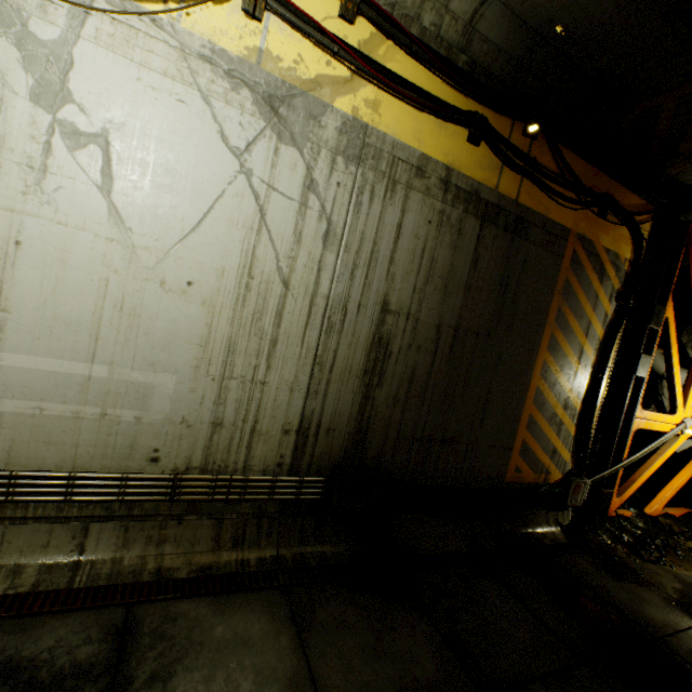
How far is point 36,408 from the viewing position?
3.26 m

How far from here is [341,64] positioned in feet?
12.7

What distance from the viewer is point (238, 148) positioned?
11.9 ft

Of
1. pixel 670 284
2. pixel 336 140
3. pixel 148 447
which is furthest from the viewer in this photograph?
pixel 670 284

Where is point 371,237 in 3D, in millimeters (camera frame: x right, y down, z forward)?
(320, -1370, 4363)

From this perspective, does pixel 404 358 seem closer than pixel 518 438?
Yes

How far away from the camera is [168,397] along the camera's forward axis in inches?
146

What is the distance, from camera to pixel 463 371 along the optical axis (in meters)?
5.29

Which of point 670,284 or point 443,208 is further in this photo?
point 670,284

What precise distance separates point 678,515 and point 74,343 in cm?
1325

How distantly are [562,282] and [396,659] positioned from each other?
5.78 m

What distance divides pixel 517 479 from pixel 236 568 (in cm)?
484

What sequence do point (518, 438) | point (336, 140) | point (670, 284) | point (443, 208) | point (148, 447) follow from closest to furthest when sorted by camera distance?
point (148, 447) → point (336, 140) → point (443, 208) → point (518, 438) → point (670, 284)

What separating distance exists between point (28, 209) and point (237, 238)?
176 cm

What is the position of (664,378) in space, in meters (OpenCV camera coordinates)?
(9.89, 1.02, 10.75)

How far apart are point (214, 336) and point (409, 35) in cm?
419

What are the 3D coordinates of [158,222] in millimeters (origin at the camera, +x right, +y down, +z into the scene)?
(-1862, -1229, 3434)

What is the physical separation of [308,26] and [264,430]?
176 inches

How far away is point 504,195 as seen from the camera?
511 cm

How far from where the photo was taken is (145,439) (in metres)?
3.67

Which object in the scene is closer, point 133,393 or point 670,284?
point 133,393

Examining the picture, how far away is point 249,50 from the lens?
3.53m

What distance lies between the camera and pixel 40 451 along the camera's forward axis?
3.33 metres
